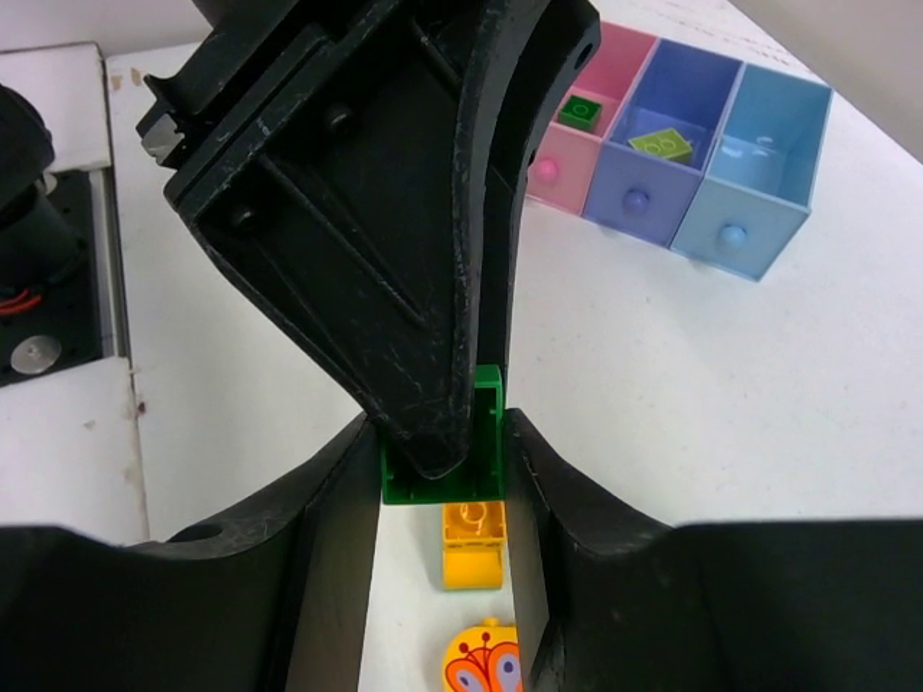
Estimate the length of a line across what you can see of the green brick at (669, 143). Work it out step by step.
Physical size ≈ 4.4 cm
Endpoints: (642, 136), (692, 150)
Size in the image = √((692 - 642)² + (150 - 136)²) = 52 px
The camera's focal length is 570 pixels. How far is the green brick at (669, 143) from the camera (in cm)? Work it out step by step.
Distance from the camera = focal length × physical size / size in the image = 570 × 4.4 / 52 = 48.2 cm
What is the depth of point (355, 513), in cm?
10.5
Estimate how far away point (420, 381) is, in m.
0.129
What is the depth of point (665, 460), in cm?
36.1
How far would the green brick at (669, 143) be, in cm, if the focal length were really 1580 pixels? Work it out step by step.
Distance from the camera = focal length × physical size / size in the image = 1580 × 4.4 / 52 = 133.7 cm
